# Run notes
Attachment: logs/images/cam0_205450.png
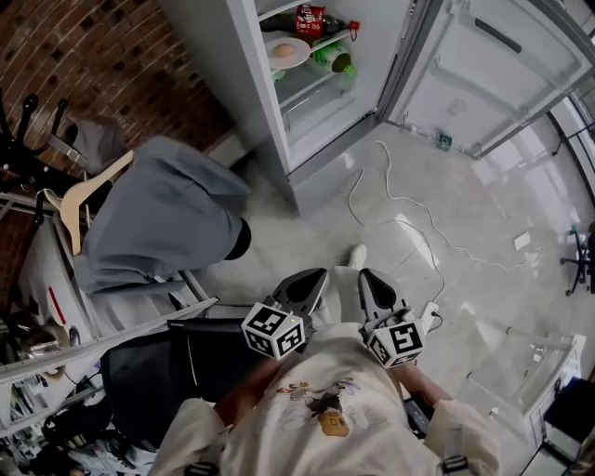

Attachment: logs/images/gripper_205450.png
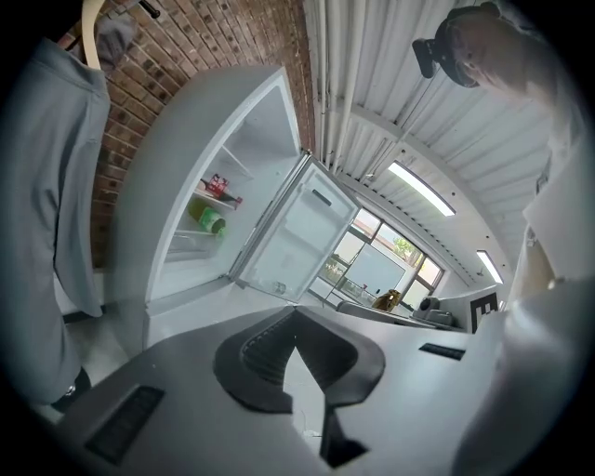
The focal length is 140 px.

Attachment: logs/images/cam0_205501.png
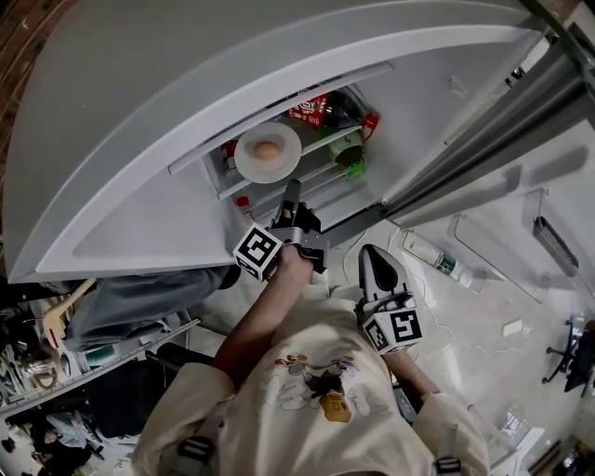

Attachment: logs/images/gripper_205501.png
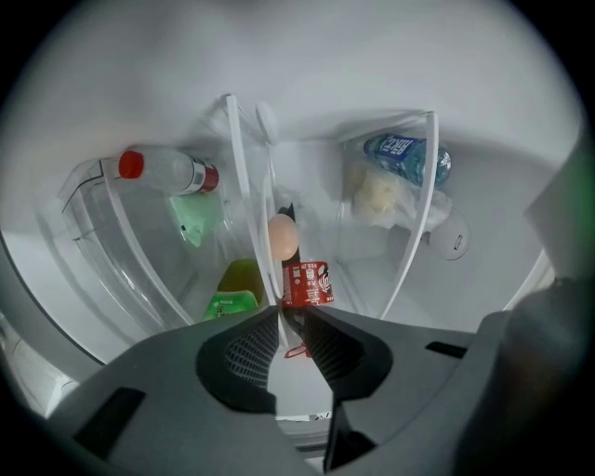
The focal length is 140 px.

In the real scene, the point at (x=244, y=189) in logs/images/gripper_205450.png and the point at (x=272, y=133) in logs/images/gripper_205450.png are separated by 12.6 inches, point to point.
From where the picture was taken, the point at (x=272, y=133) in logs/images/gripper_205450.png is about 22.5 inches away.
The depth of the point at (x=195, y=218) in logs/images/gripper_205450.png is 25.6 inches.
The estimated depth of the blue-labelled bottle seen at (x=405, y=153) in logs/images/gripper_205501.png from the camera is 5.8 inches.
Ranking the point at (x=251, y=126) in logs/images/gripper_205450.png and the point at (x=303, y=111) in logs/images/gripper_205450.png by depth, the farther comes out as the point at (x=303, y=111) in logs/images/gripper_205450.png.
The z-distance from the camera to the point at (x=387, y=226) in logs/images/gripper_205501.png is 9.8 inches.
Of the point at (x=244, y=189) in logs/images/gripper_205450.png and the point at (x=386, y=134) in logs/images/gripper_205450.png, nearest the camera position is the point at (x=244, y=189) in logs/images/gripper_205450.png.
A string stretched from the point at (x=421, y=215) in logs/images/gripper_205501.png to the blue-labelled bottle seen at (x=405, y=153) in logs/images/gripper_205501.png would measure 3.5 inches.
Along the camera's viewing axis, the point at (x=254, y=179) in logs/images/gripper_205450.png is 28.2 inches out.
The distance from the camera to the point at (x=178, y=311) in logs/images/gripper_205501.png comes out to 7.0 inches.
